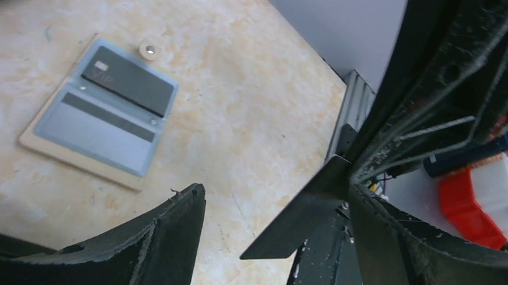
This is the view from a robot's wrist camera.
- Which way does the black card at (128, 83) travel if it's shoved outward, away from the photo's middle, left or right?
= left
- If the gripper shifted slightly left, as seen from its camera, would its distance to the pale beige card at (74, 156) become smaller or larger?
= smaller
- If the photo were rotated 90 degrees clockwise, which would be further left: the pale beige card at (74, 156) or the black card at (128, 83)?
= the pale beige card
